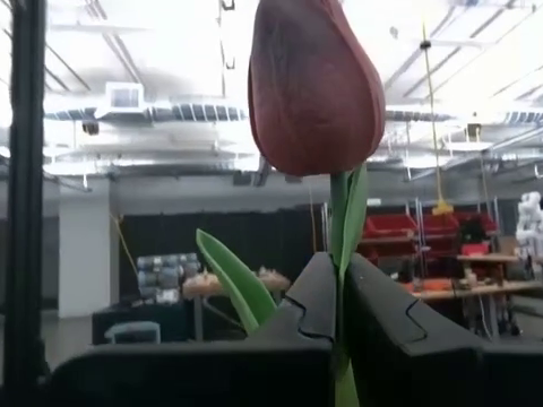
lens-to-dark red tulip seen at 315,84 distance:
0.09 metres
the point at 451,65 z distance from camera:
3.92 metres
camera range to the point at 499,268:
3.51 metres
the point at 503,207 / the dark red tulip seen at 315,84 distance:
5.57 metres
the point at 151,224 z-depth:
4.83 metres
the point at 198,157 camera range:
4.98 metres
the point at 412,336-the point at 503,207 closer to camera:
the point at 412,336
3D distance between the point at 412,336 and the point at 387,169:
5.25 metres
